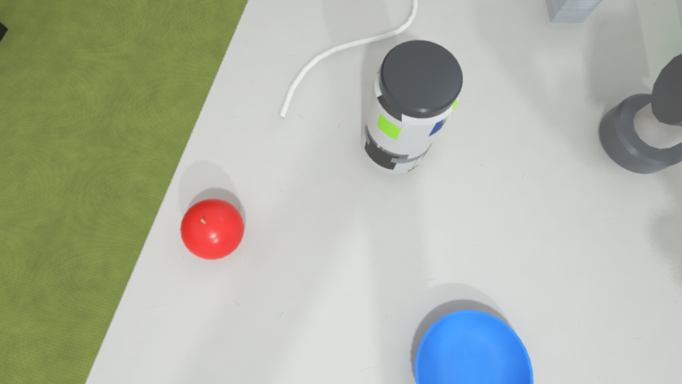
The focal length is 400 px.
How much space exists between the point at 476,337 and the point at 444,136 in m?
0.229

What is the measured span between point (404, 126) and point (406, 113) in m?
0.017

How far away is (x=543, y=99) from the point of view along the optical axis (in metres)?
0.509

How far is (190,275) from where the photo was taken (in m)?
0.429

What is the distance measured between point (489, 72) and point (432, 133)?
0.669 feet

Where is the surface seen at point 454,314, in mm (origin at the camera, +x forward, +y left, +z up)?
(405, -113, -122)

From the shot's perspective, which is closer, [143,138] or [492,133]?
[492,133]

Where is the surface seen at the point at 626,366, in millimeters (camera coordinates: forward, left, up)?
(421, -298, -182)

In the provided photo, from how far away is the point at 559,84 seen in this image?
51.7 cm

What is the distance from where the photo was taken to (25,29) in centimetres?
149.3

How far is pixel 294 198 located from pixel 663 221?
1.401 ft

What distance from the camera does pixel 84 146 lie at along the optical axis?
1.371m

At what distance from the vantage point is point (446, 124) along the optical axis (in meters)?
0.494

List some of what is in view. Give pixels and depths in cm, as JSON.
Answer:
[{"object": "jar", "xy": [409, 104], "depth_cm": 32.9}]

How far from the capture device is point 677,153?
1.497ft

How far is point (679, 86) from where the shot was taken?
1.288ft

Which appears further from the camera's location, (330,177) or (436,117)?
(330,177)

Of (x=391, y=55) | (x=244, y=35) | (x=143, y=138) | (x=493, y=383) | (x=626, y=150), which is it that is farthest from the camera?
(x=143, y=138)
